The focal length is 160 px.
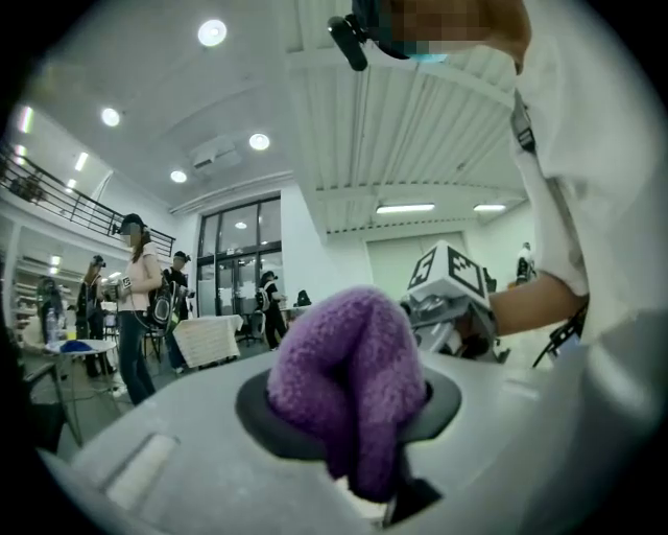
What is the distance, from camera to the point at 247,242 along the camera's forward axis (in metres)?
4.782

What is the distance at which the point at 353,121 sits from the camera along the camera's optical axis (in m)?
1.385

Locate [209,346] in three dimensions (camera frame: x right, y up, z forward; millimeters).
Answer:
(-1715, -1059, 1557)

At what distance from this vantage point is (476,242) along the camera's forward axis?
15.182 feet

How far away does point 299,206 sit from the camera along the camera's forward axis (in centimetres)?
465.4

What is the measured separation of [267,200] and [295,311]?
4027 millimetres

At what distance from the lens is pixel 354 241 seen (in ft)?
14.820

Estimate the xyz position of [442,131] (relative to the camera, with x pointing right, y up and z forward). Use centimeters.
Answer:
(131.2, 175.0, 147.4)

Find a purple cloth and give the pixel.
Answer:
[350,371]

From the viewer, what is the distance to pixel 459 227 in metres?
4.715

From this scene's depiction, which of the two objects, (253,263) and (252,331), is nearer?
(252,331)

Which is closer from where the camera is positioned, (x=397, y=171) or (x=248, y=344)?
(x=397, y=171)

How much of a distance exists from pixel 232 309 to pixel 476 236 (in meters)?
8.717

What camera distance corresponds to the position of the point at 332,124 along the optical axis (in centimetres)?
139.6

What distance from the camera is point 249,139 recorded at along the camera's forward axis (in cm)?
323.2

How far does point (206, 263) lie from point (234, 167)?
341.7cm

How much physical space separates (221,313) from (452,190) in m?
7.046

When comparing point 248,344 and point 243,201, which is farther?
point 243,201
